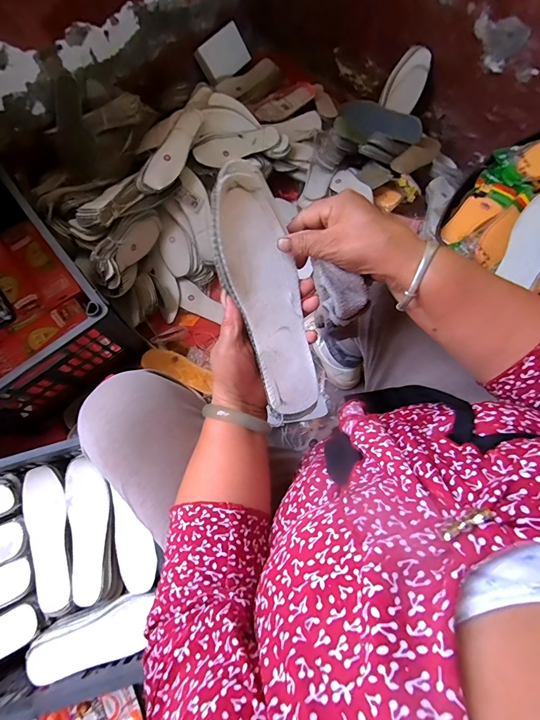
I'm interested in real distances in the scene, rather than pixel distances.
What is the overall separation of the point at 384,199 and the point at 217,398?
69.8 centimetres

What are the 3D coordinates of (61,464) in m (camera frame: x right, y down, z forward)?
(-0.363, 0.183, 0.607)

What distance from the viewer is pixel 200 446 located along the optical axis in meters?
0.350

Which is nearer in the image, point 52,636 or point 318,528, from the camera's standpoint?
point 318,528

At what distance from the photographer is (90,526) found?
0.577 metres

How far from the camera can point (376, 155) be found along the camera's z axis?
2.775ft

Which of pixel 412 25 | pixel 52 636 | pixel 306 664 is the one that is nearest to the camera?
pixel 306 664

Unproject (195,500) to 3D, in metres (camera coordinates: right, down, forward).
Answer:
(-0.069, 0.129, 0.322)

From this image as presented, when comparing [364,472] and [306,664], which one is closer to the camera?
[306,664]

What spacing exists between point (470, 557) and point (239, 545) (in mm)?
193

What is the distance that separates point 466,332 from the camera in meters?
0.303

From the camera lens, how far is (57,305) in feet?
2.679

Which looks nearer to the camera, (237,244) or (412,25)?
(237,244)

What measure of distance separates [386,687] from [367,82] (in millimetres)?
1340

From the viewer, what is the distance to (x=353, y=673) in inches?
6.43

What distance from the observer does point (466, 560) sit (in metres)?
0.172

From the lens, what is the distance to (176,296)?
87.2cm

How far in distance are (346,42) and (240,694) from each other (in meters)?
1.378

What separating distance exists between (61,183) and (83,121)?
0.507 ft

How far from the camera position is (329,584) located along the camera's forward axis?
20.4 cm

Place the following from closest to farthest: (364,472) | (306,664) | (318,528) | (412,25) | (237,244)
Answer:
(306,664) → (318,528) → (364,472) → (237,244) → (412,25)

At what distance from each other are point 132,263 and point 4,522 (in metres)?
0.552

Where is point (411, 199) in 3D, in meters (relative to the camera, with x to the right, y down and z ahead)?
(0.350, -0.396, 0.860)
